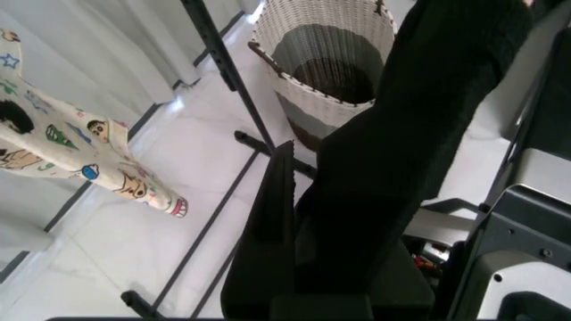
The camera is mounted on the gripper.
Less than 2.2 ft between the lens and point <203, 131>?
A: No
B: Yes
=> A
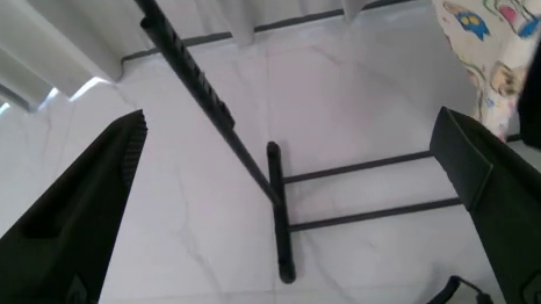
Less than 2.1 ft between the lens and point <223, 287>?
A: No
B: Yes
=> A
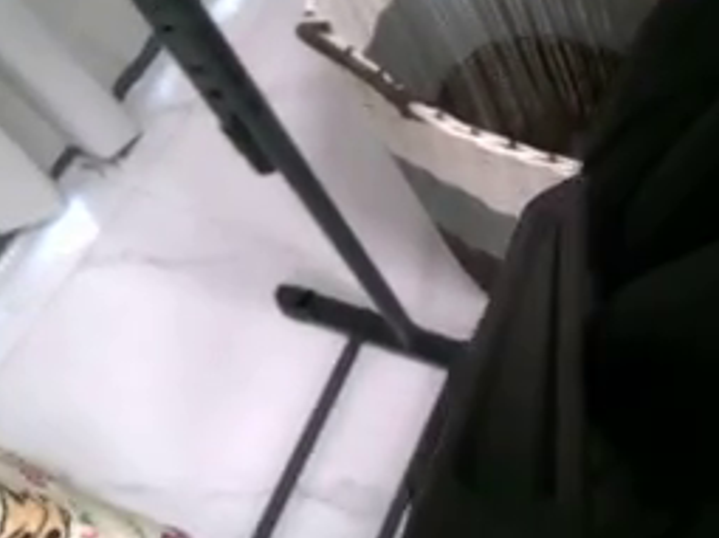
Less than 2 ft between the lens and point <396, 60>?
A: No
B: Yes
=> A
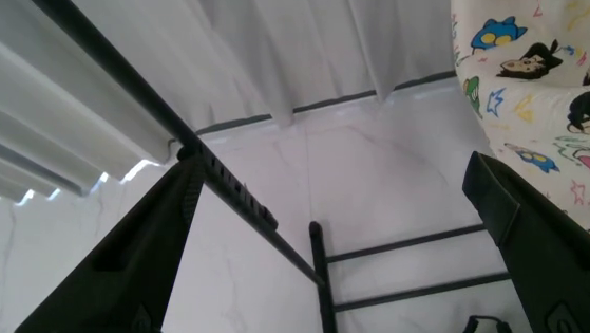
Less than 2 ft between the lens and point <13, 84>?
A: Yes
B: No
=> B
